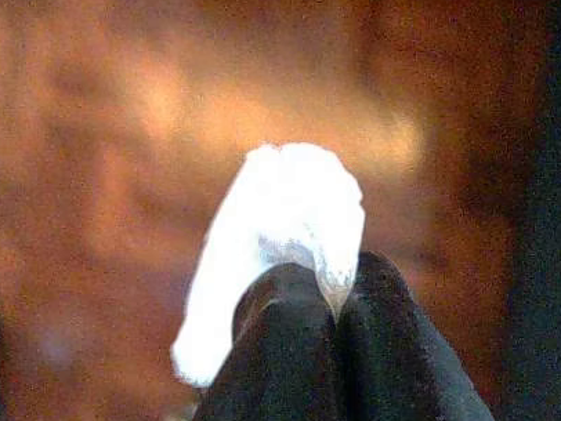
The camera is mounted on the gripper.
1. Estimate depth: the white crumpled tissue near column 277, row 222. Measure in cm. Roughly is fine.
10 cm
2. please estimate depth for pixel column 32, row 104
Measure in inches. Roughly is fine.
26 in
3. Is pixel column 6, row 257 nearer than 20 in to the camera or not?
no
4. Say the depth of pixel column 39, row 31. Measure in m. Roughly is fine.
0.68 m
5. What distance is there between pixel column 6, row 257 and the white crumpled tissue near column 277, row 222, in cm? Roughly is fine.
64 cm
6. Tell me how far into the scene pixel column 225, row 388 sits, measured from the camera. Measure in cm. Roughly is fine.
6 cm
